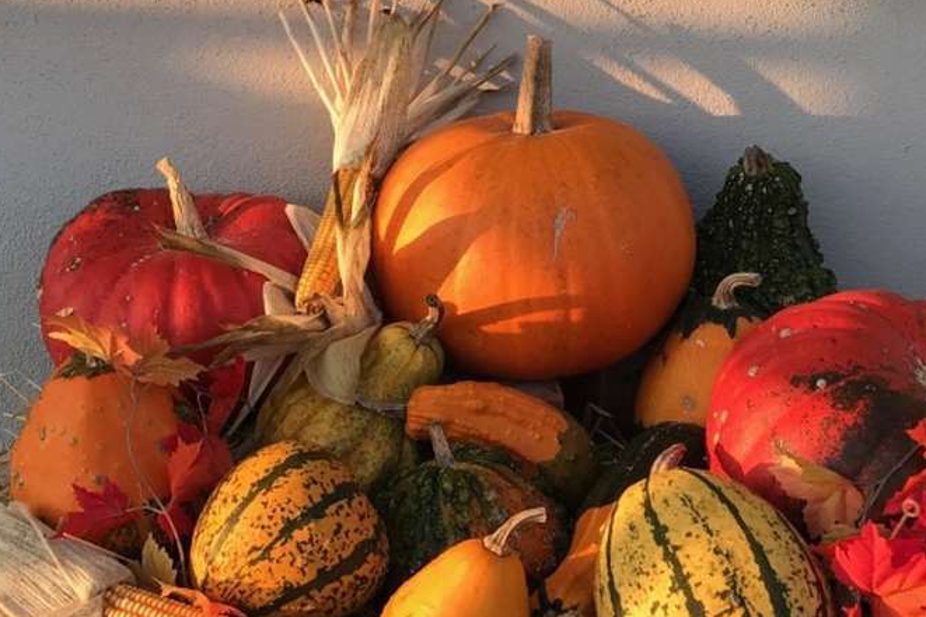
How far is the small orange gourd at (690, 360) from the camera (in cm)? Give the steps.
Endpoints: (742, 271), (657, 426)
Actual size ≈ 32.3 cm
Size in the image = sqrt((742 - 657)^2 + (426 - 271)^2) = 177 px
Focal length ≈ 1570 px
Depth = focal length * actual size / size in the image = 1570 * 32.3 / 177 = 286.5 cm
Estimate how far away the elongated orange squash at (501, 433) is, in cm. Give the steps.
Endpoints: (414, 391), (596, 470)
Actual size ≈ 33.6 cm
Size in the image = sqrt((596 - 414)^2 + (470 - 391)^2) = 198 px
Depth = focal length * actual size / size in the image = 1570 * 33.6 / 198 = 266.4 cm
